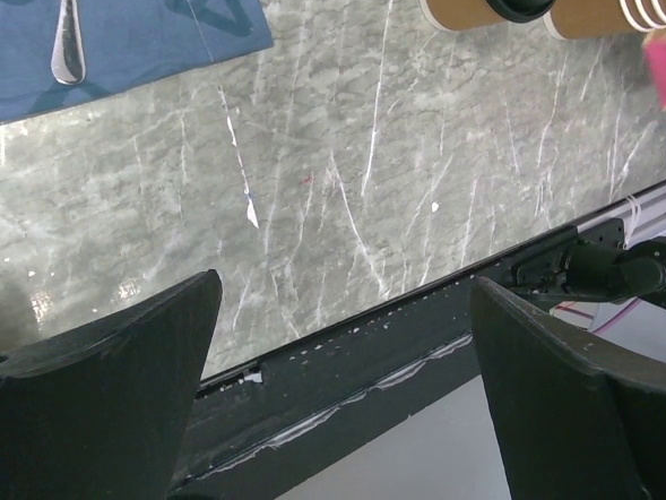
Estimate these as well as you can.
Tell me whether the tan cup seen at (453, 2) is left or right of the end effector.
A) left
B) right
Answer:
B
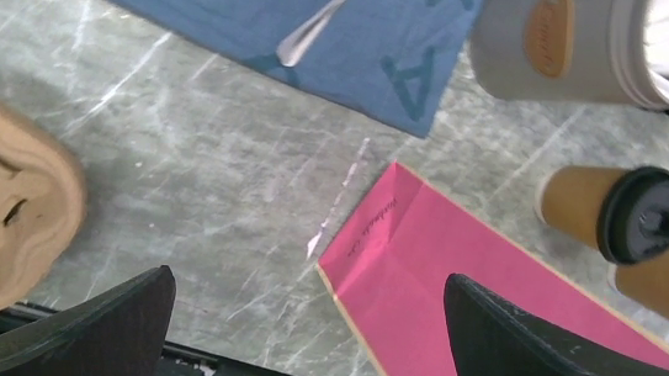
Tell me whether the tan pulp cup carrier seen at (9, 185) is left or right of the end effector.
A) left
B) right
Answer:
A
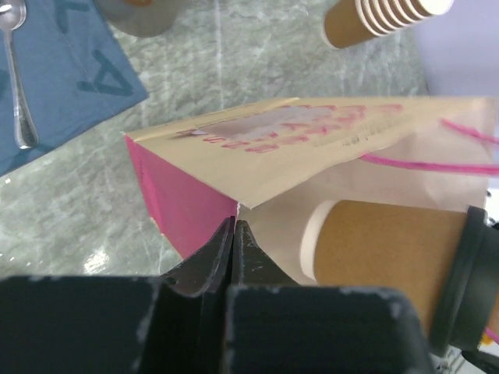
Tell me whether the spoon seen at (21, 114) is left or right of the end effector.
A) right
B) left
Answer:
B
